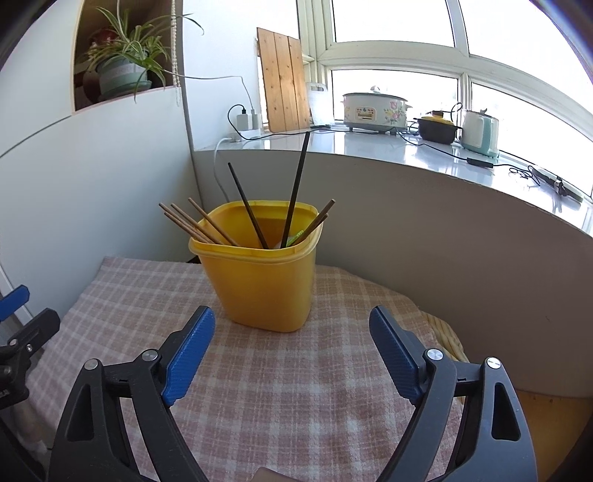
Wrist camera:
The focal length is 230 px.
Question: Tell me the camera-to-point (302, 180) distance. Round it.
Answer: 0.40 metres

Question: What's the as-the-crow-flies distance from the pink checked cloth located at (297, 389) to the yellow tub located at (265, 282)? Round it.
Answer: 0.13 metres

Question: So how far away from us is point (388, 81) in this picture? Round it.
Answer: 0.78 metres

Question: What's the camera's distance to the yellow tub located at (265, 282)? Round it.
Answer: 0.23 metres

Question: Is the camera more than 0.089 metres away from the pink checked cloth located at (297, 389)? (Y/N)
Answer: Y

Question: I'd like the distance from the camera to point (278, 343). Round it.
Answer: 0.27 metres

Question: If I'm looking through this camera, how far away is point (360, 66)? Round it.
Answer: 0.77 metres

